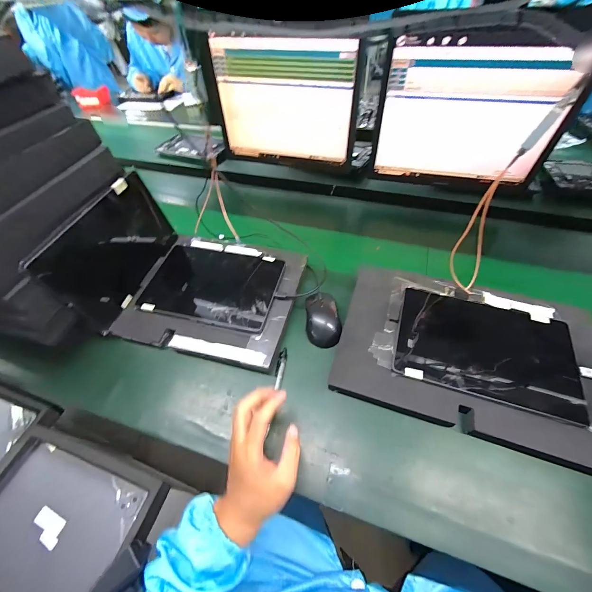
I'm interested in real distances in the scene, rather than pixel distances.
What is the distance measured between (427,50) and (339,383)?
0.611m

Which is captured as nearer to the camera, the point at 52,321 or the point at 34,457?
the point at 52,321

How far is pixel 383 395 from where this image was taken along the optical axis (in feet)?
1.382

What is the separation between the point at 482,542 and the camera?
327mm

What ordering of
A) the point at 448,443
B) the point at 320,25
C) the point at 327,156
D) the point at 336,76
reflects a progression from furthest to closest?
1. the point at 327,156
2. the point at 336,76
3. the point at 448,443
4. the point at 320,25

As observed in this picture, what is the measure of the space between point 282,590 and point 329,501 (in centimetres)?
17.7

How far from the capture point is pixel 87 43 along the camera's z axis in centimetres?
140.6

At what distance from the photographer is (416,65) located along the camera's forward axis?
1.734 feet

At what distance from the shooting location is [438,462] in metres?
0.381

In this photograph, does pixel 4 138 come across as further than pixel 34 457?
No

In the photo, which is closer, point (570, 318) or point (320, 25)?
point (320, 25)

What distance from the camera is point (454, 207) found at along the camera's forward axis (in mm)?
664

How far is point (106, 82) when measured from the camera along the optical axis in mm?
1505

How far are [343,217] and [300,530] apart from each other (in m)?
0.744

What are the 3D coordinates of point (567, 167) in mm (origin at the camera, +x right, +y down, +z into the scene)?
(725, -344, 746)

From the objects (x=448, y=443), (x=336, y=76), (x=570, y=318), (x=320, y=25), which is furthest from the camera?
(x=336, y=76)

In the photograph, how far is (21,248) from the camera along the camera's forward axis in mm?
370

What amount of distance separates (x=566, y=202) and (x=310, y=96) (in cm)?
72.5

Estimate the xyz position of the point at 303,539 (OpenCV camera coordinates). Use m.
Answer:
(0.013, 0.413, 0.473)

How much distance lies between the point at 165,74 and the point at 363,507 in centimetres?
175.6

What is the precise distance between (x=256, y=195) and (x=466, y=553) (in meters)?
0.818

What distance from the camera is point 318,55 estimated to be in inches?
23.42

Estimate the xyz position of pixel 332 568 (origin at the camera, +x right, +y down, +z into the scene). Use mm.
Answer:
(58, 435, 446)
